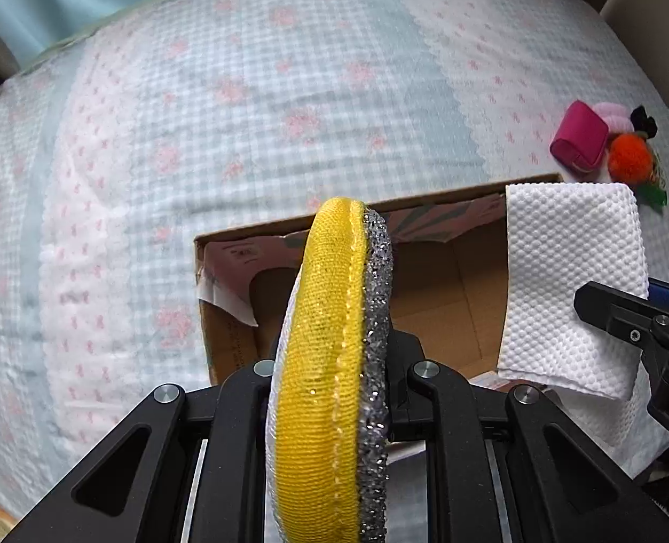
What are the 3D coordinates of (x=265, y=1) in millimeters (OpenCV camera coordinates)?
(-116, -416, 378)

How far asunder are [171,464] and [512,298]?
0.498ft

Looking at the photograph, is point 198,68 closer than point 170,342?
No

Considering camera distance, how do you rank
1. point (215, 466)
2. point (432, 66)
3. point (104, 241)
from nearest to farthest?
1. point (215, 466)
2. point (104, 241)
3. point (432, 66)

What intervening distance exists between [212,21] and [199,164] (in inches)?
10.67

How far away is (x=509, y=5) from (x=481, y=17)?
10.0cm

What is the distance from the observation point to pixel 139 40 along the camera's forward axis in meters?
0.38

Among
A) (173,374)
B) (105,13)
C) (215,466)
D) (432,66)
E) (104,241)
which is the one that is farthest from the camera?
(105,13)

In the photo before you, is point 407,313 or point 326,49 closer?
point 407,313

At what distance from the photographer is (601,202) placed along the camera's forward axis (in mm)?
105

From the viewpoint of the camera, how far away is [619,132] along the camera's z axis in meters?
0.31

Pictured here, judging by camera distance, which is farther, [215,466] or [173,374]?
[173,374]

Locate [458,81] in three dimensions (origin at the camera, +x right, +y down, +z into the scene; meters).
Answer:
(0.163, -0.245, 0.355)

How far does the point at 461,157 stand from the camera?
0.34 meters

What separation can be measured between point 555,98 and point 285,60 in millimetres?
394

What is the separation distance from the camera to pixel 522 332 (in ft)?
0.45

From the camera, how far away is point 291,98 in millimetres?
353

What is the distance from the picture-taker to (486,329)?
1.000 ft

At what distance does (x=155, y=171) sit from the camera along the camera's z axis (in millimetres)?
344

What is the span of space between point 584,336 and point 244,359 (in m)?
0.24

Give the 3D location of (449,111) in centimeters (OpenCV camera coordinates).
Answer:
(14.1, -19.2, 35.0)

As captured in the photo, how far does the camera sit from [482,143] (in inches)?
13.53

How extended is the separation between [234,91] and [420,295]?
12.95 inches
